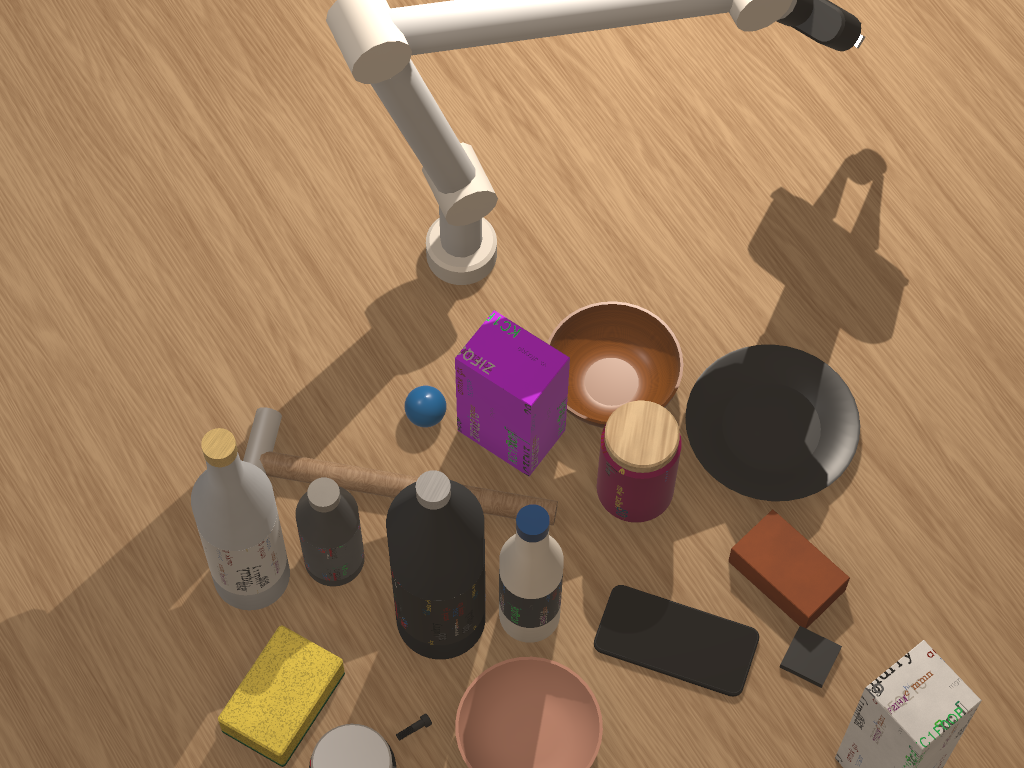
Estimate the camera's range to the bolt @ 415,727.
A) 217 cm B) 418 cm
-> A)
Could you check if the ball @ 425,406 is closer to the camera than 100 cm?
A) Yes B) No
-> B)
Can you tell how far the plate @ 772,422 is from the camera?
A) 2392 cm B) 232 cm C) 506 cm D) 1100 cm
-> B)
